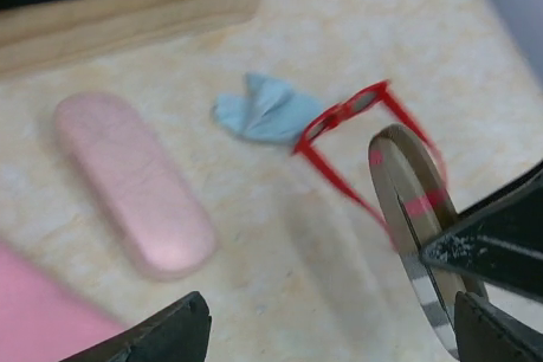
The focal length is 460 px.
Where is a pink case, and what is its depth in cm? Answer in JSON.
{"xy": [163, 224], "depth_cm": 32.7}
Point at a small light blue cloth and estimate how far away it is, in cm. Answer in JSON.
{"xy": [273, 114], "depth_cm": 44.8}
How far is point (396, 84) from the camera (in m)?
0.575
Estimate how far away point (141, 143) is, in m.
0.346
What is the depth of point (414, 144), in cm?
27.2
